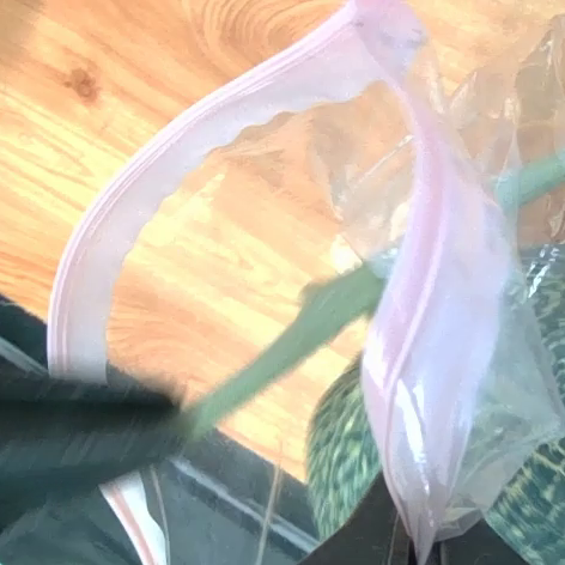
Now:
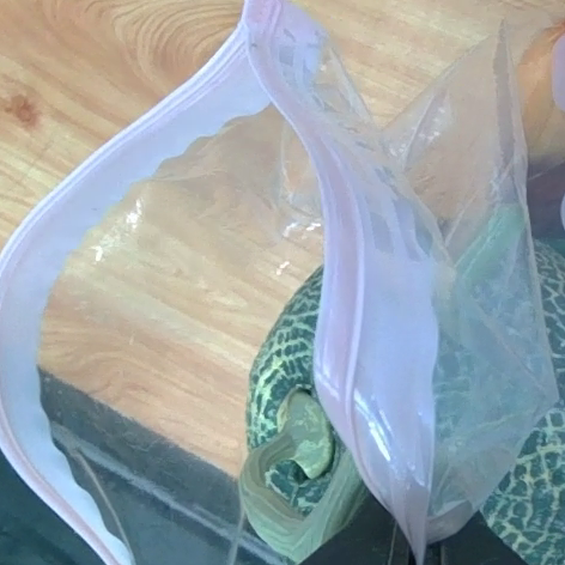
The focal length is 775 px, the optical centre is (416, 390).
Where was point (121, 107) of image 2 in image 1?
[185, 84]
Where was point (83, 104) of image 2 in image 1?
[145, 80]
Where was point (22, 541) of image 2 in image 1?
[72, 526]
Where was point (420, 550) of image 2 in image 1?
on the gripper
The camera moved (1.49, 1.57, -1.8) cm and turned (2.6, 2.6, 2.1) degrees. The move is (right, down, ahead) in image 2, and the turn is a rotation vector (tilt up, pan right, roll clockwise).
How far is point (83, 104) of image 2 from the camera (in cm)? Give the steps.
In image 1: (145, 80)
Lens distortion: small
Without the rotation = (145, 80) rotated by (-2.6, -2.6, -2.1) degrees = (99, 126)
Disparity in y = 126 − 104 = 22 px
Pixels from centre = 126 − 390 = -264 px
Depth = (focal length × move down − pixels from centre × move ahead) ÷ disparity = (775 × 1.57 − (-264) × (-1.8)) ÷ 22 = (1216.75 − 475.2) ÷ 22 = 741.55 ÷ 22 = 33.7 cm
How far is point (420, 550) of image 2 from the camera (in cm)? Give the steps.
In image 1: it moves with the camera, so can't triangulate
Estimated depth ≈ 10.0 cm
